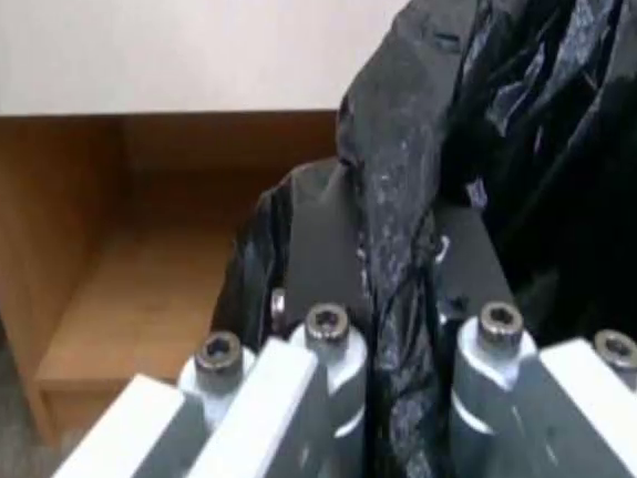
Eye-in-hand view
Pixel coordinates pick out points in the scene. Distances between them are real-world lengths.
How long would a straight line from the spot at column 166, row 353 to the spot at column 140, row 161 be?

about 284 mm

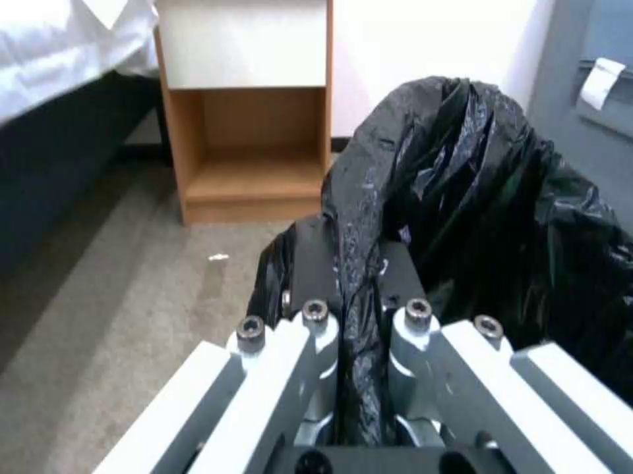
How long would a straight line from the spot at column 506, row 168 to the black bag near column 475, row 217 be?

about 24 mm

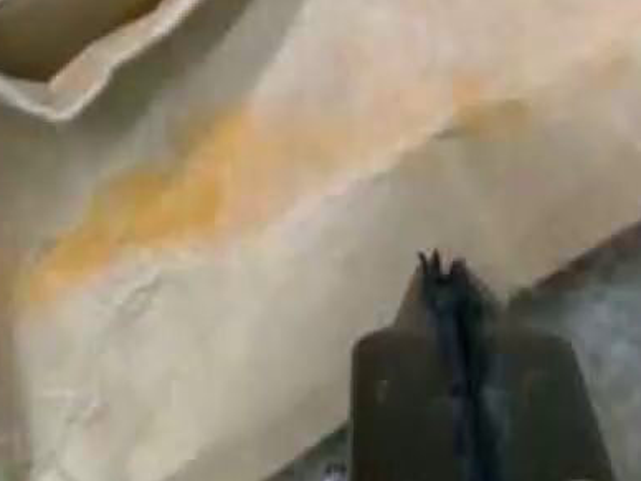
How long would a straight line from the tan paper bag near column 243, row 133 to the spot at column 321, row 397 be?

about 35 mm

